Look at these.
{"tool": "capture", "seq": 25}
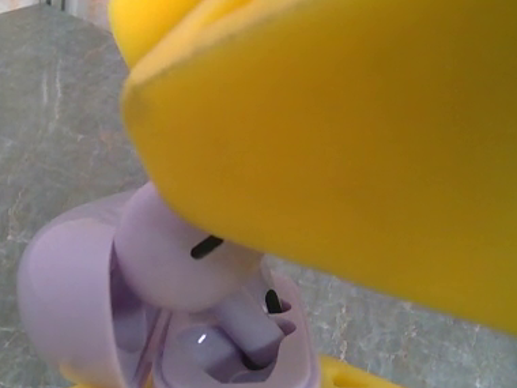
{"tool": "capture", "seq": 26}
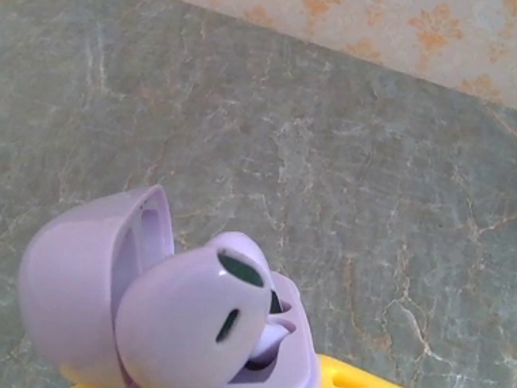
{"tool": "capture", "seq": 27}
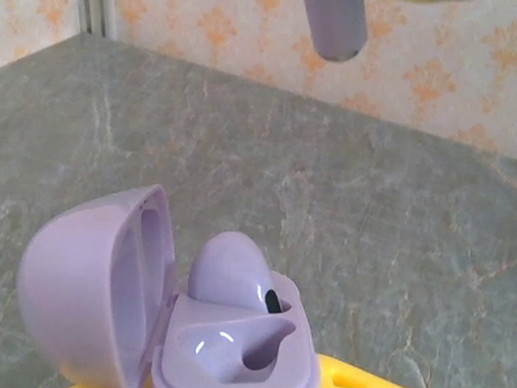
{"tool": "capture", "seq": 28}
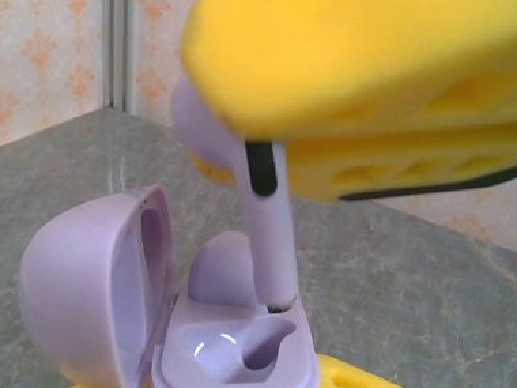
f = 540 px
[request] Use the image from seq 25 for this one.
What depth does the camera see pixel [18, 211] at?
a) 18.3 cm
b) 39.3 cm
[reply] b)
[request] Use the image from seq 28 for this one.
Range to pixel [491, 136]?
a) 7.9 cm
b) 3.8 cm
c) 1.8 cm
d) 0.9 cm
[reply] a)
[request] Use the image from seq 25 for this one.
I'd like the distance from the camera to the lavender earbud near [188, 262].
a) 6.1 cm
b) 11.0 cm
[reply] a)
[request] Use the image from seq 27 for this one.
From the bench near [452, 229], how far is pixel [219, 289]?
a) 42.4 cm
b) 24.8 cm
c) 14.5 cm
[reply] a)
